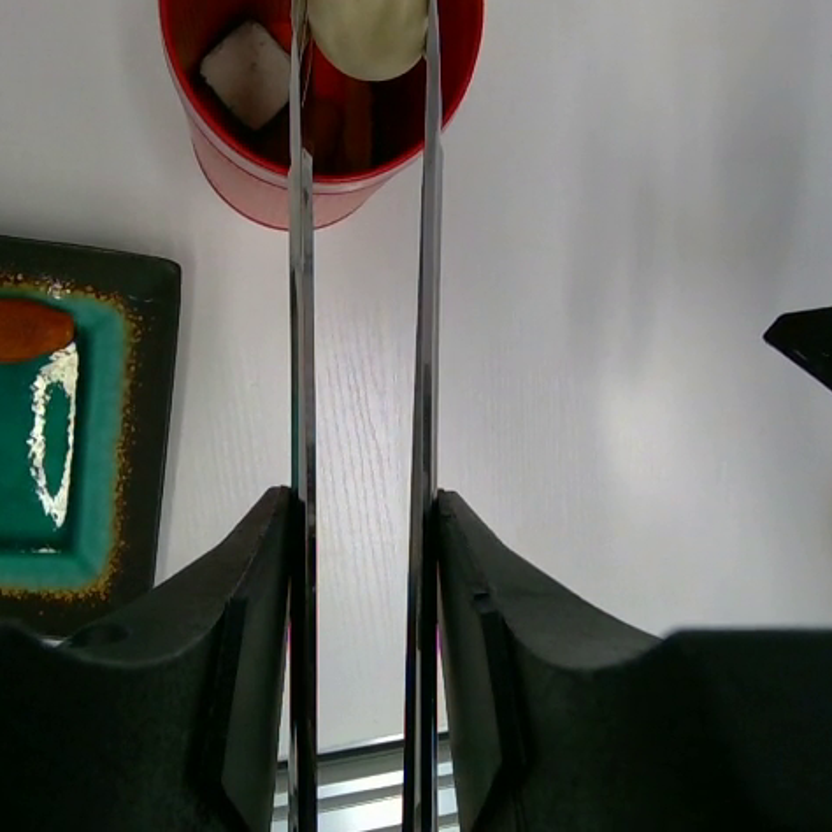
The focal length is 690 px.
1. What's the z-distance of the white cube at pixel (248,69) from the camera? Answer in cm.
The white cube at pixel (248,69) appears at a camera distance of 33.0 cm.
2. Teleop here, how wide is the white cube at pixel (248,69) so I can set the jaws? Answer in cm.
Side to side, the width of the white cube at pixel (248,69) is about 3.8 cm.
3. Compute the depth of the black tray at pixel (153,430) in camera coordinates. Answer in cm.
From where the picture was taken, the black tray at pixel (153,430) is about 35.3 cm away.
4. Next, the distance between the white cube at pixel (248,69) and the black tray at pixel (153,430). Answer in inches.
distance from the white cube at pixel (248,69) to the black tray at pixel (153,430) is roughly 7.3 in
